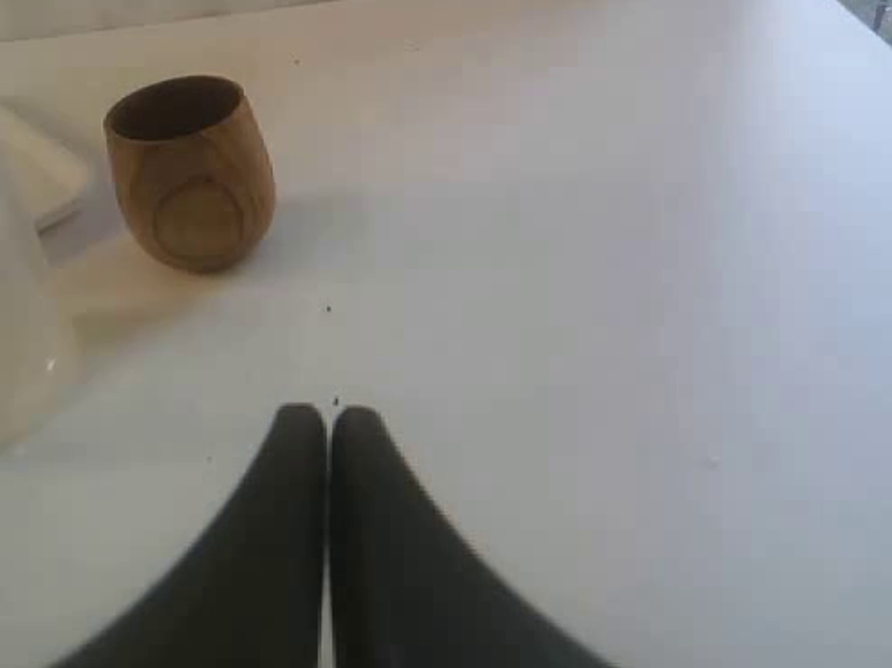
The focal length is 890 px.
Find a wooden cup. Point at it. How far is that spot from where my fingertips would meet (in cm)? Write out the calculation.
Where the fingertips would meet: pixel (327, 505), depth ≈ 12.0 cm
Wooden cup: pixel (186, 148), depth ≈ 41.6 cm
Forward = object depth - fingertip depth = 41.6 - 12.0 = 29.6 cm
Right of the fingertips ≈ -6.2 cm
Down from the fingertips ≈ -8.4 cm
Straight-line distance = sqrt(forward^2 + right^2 + down^2) = sqrt(29.6^2 + (-6.2)^2 + (-8.4)^2) = 31.4 cm
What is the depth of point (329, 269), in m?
0.455
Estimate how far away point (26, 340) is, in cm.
38.7
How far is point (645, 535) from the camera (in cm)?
30.0
